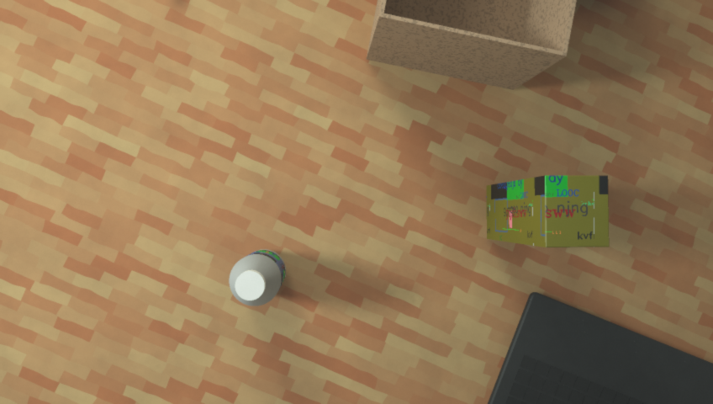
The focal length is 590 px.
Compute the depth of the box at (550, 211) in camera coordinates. 22.9 in.
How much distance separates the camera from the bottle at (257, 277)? 24.0 in.
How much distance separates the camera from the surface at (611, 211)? 31.3 in.
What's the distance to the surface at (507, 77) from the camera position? 29.0 in.
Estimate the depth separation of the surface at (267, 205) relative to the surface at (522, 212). 4.8 in.
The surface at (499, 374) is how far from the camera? 30.7 in.
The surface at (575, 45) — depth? 31.4 in.
